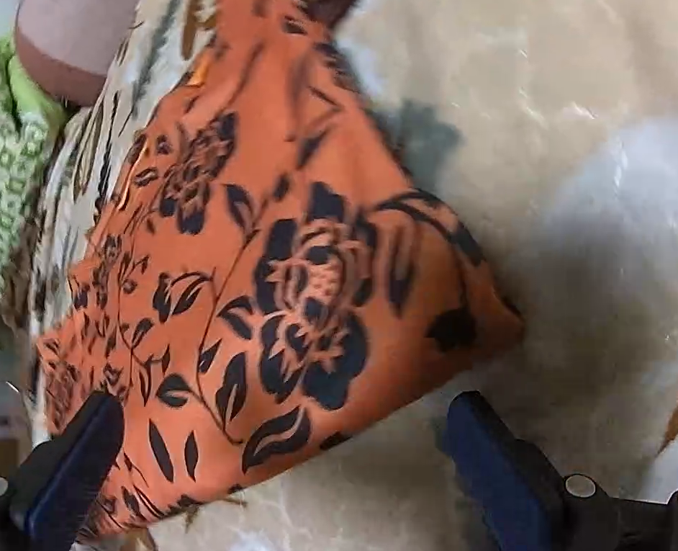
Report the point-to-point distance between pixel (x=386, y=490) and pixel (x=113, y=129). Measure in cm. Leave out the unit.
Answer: 48.4
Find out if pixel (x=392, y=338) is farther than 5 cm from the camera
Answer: Yes.
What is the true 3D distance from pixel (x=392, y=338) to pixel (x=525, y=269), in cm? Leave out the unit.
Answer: 3.9
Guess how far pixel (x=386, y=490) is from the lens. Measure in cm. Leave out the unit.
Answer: 13.5
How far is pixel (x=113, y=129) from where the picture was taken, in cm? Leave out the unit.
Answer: 44.9
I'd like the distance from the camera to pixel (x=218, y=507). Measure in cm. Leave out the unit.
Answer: 20.3
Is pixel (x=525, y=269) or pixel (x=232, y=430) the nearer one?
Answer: pixel (x=525, y=269)
